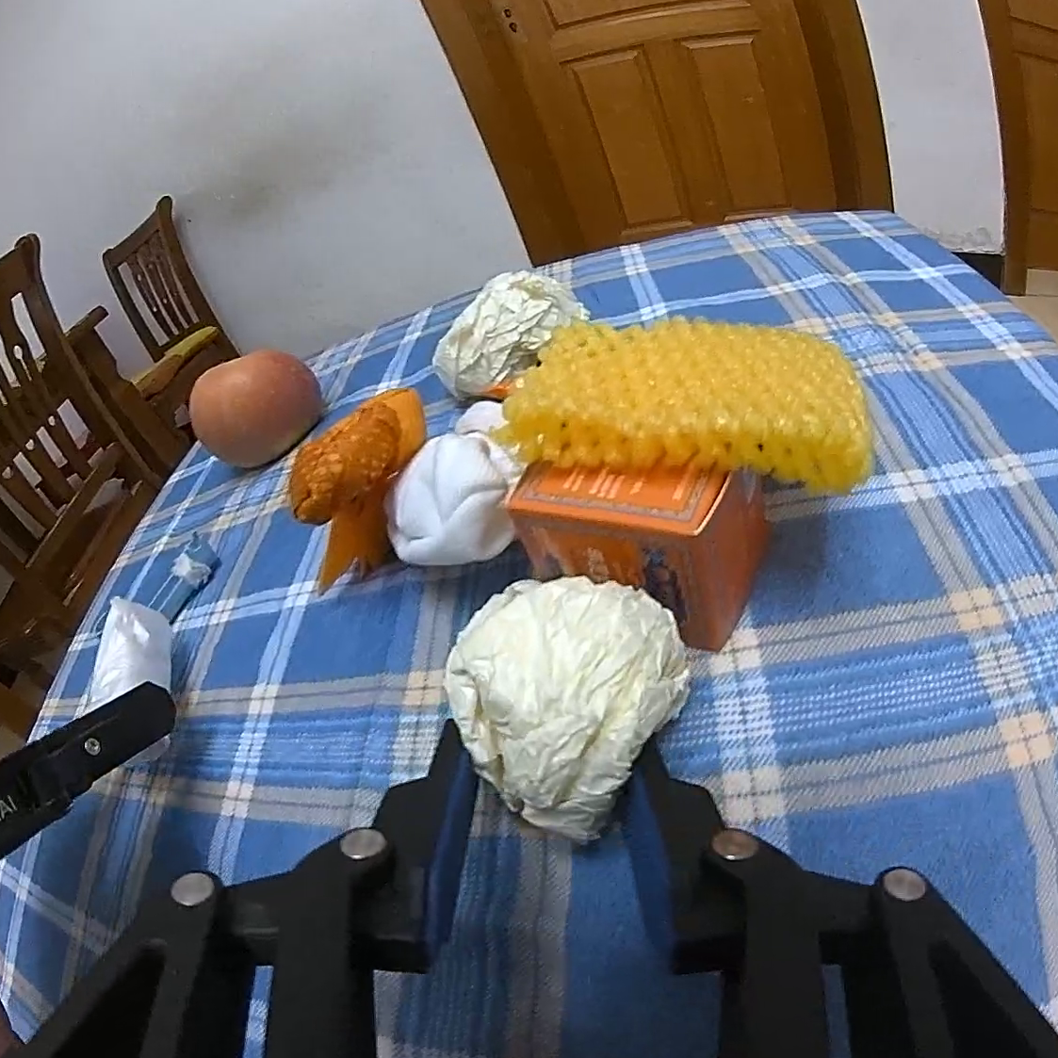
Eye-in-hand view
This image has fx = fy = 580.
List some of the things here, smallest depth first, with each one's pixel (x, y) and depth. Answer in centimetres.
- white plastic packet: [555, 689], 10.3 cm
- yellow mesh sponge: [786, 405], 10.6 cm
- orange cardboard box: [694, 541], 11.0 cm
- white cloth bundle: [447, 507], 14.5 cm
- red apple: [249, 410], 26.9 cm
- brown wooden chair: [149, 271], 131.9 cm

